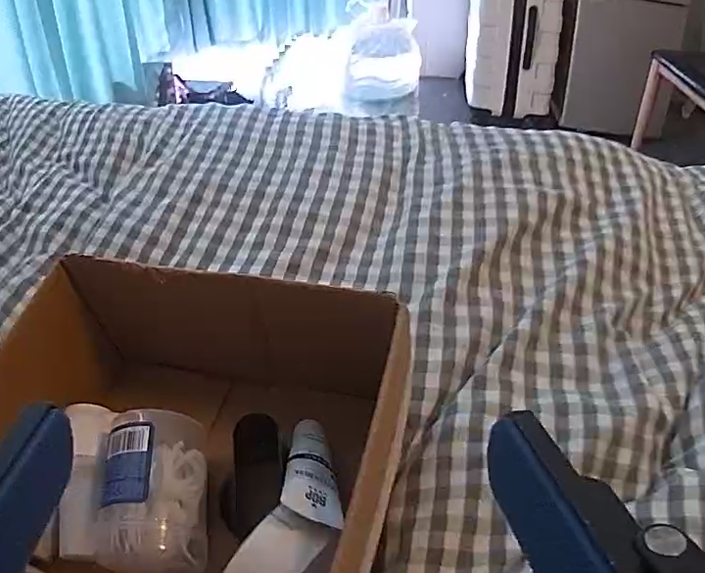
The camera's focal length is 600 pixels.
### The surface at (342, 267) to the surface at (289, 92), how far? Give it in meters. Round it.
~1.4 m

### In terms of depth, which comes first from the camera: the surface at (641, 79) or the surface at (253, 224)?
The surface at (253, 224)

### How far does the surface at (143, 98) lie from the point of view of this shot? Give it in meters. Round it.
~1.9 m

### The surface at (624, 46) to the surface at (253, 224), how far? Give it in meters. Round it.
~1.7 m

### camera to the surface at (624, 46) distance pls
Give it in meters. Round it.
~1.7 m

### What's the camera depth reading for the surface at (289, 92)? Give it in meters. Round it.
~1.8 m

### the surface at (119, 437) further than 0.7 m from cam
No

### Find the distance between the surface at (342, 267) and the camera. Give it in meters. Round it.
~0.5 m

